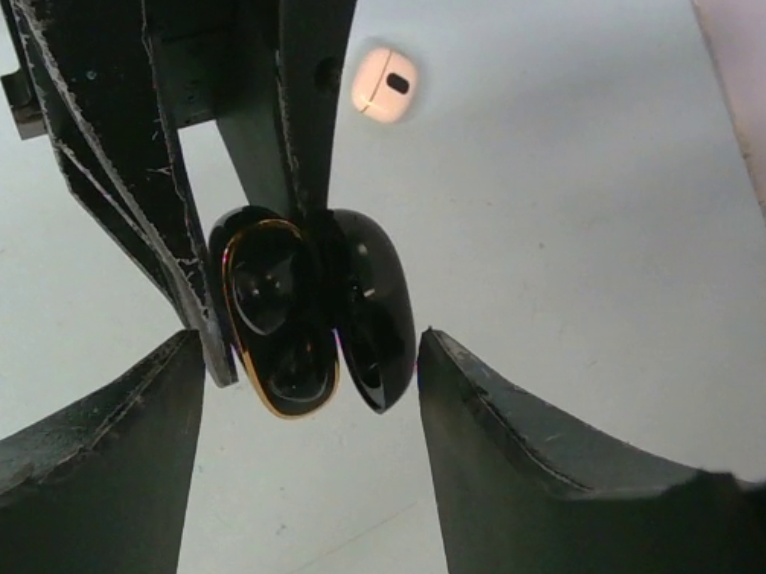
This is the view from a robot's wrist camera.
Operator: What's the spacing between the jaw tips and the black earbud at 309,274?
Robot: 1.5cm
